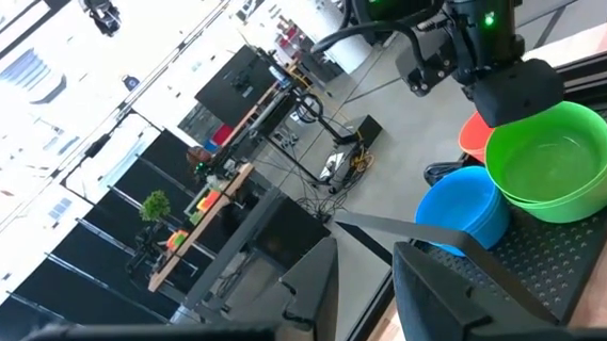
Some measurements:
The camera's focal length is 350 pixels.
If this photo were mirrored left to right, would the green mini bowl at (552, 150) end up on the left half? Yes.
Imagine arms parked at each side of the frame. Which arm, right or left, would need to stretch less to reach the green mini bowl at (552, 150)? Right.
